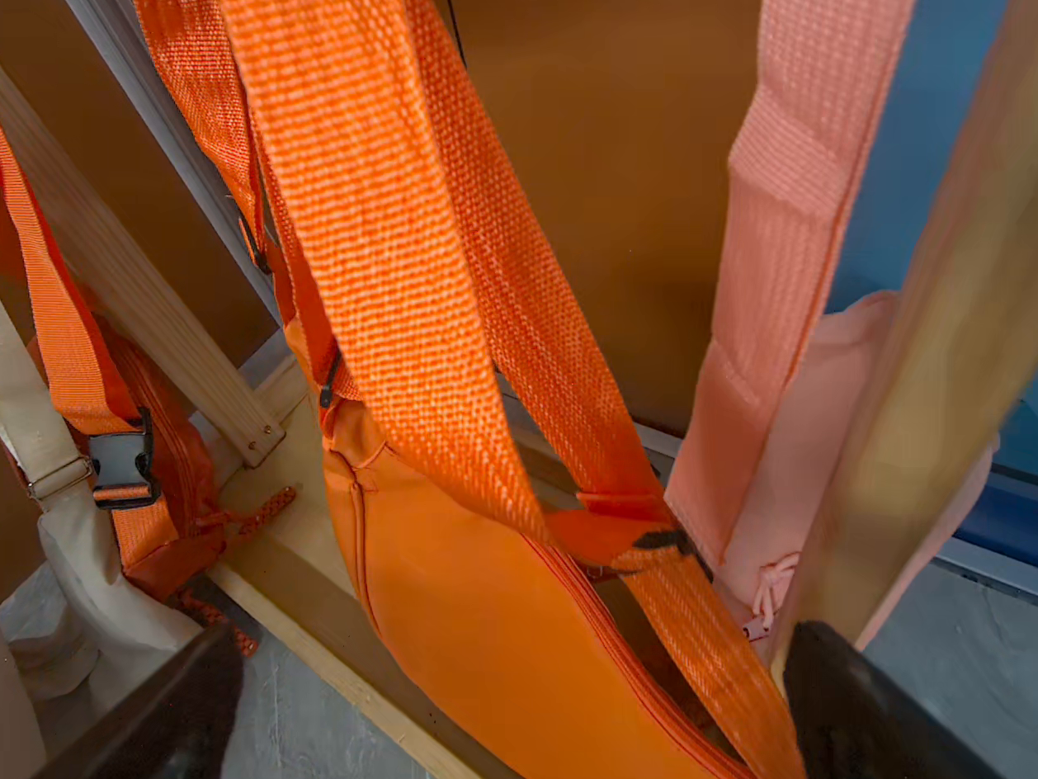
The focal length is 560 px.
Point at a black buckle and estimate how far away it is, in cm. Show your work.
Pixel: (121, 453)
Opposite edges: (92, 465), (152, 455)
Size in pixels = sqrt((152 - 92)^2 + (465 - 455)^2) = 61 px
Physical size ≈ 4.1 cm
Depth = focal length * physical size / size in pixels = 560 * 4.1 / 61 = 37.6 cm
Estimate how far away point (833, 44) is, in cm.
9.6
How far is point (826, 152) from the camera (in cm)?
10.7
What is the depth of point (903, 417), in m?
0.10
